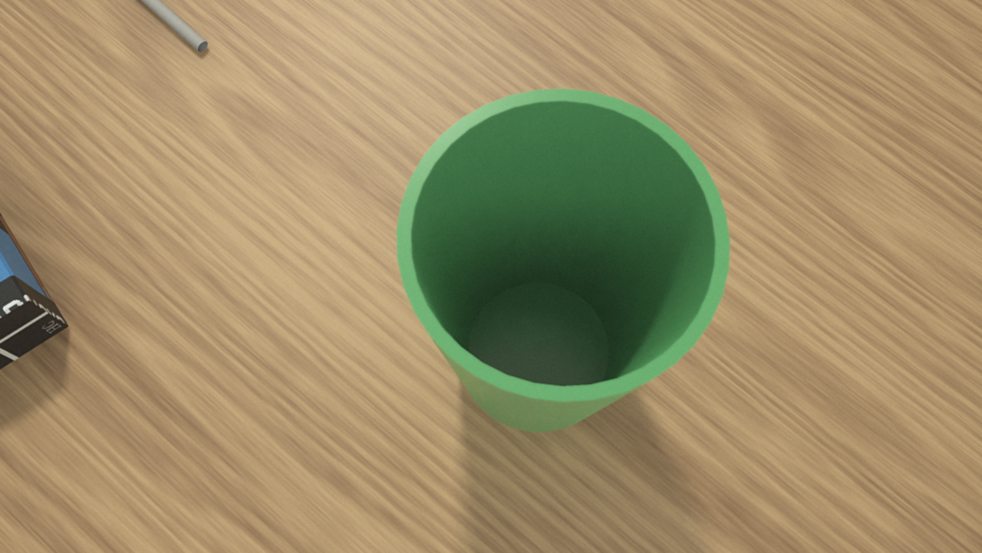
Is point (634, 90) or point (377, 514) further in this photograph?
point (634, 90)

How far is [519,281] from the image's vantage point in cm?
28.8

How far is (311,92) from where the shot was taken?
1.036ft

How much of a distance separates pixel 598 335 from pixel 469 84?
9.5 centimetres

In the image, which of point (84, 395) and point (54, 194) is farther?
point (54, 194)

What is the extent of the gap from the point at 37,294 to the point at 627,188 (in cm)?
17.2

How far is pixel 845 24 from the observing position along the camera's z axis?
325mm

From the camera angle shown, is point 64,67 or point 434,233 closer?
point 434,233

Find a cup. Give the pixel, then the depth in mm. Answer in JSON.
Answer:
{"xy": [561, 253], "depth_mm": 271}

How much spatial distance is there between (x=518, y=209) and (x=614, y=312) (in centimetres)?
4.8

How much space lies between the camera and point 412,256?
19.5 centimetres

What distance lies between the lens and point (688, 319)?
0.648 feet

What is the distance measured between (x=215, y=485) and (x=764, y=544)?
0.156m

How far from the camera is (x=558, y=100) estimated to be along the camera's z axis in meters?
0.206

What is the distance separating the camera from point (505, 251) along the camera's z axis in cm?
26.7

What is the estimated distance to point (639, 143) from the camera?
210 mm

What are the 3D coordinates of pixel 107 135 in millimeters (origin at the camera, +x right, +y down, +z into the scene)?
(-124, -45, 310)

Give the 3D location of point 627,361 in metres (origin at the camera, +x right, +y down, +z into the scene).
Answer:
(0.036, 0.022, 0.253)
